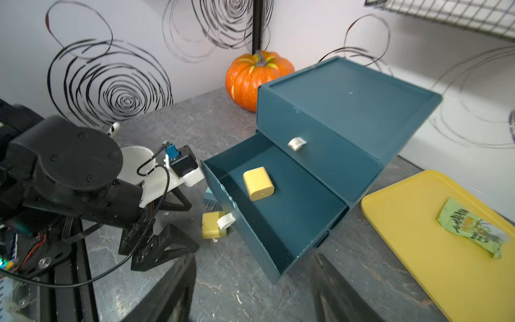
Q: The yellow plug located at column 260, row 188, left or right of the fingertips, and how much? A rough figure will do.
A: Best guess: 0.01 m right.
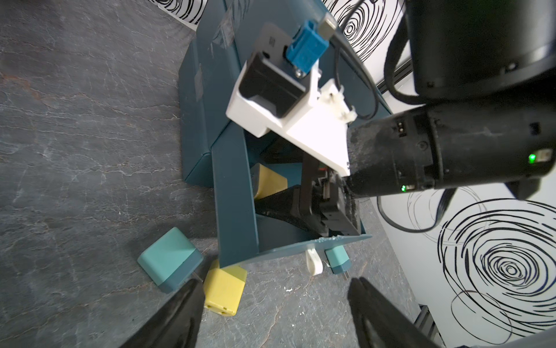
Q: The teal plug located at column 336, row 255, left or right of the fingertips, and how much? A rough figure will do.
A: Best guess: 0.12 m right.
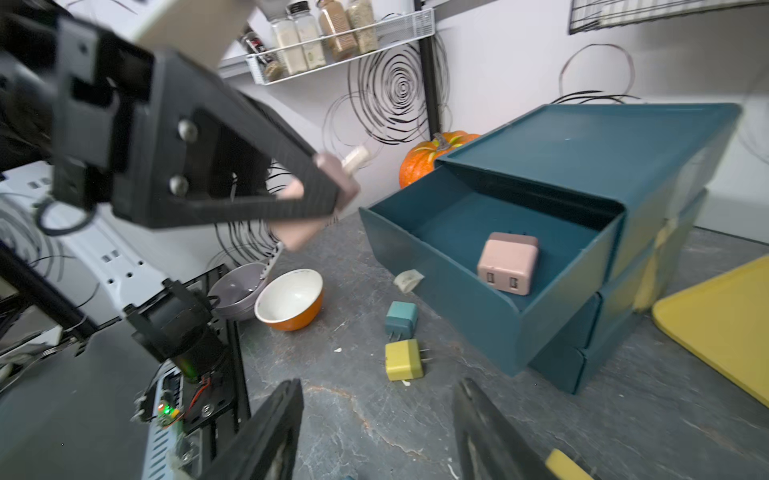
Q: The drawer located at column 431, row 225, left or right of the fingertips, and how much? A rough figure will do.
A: Best guess: 0.07 m right.
